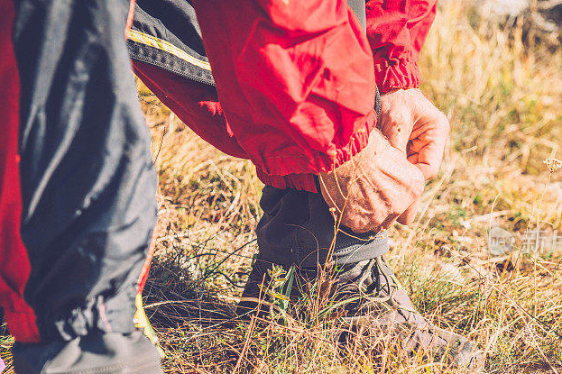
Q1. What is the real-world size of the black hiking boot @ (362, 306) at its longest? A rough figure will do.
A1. about 0.31 m

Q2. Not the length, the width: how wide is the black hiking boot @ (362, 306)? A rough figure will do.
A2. about 0.10 m

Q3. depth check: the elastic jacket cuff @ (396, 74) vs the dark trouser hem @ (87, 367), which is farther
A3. the elastic jacket cuff

